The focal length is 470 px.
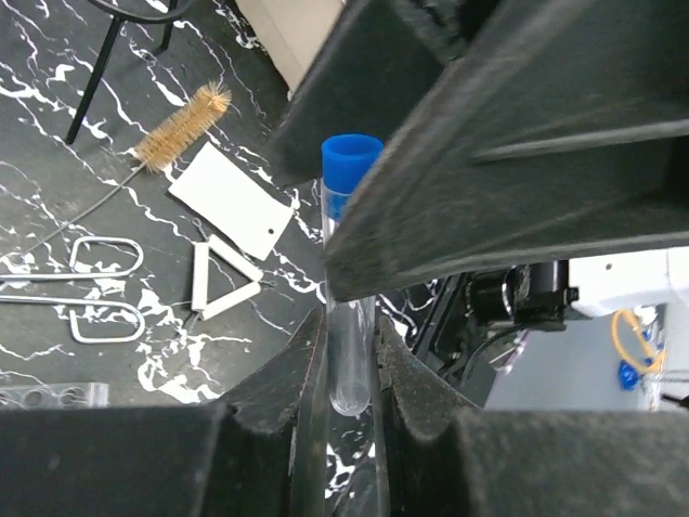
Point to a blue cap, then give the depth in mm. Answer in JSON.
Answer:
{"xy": [351, 166], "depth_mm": 93}

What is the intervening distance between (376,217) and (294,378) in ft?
0.11

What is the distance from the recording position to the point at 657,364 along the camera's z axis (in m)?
0.85

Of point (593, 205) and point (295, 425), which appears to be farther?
point (593, 205)

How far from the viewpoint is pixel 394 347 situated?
0.358ft

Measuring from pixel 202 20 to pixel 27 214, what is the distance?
0.23 meters

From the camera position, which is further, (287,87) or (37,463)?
(287,87)

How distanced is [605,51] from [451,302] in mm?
487

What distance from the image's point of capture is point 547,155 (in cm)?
8.5

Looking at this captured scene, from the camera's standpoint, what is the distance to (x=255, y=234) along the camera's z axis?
411 mm

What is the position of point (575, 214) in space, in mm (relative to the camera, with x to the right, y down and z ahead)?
(48, -9, 95)

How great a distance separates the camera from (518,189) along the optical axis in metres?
0.09

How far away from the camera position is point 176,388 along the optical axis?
0.35 metres

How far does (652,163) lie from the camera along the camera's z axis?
0.09 meters

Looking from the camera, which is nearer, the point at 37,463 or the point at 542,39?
the point at 37,463

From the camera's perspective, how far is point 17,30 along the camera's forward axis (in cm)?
33.4

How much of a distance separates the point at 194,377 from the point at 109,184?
0.521 ft

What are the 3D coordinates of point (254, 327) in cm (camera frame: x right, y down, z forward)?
(-7.7, 5.9, 40.1)
